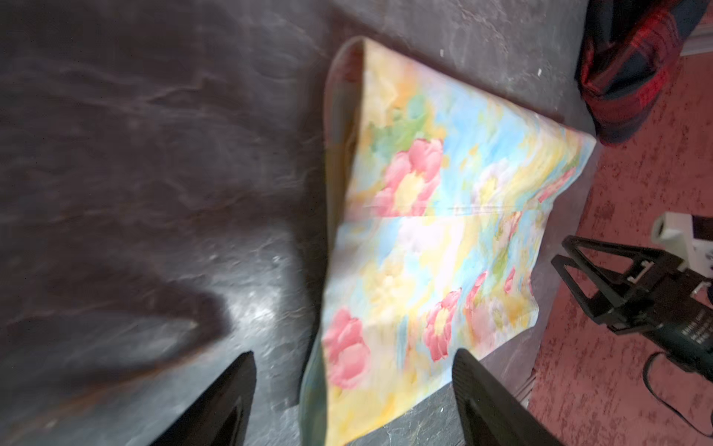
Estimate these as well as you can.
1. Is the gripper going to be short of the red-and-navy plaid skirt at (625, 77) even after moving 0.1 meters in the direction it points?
Yes
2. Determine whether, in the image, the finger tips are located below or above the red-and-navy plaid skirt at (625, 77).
Below
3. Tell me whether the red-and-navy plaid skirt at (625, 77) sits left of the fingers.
No
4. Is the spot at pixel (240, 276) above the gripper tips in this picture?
Yes
